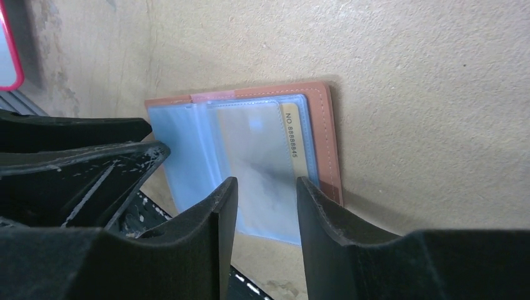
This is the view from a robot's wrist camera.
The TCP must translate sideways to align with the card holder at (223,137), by 1 in to the left.
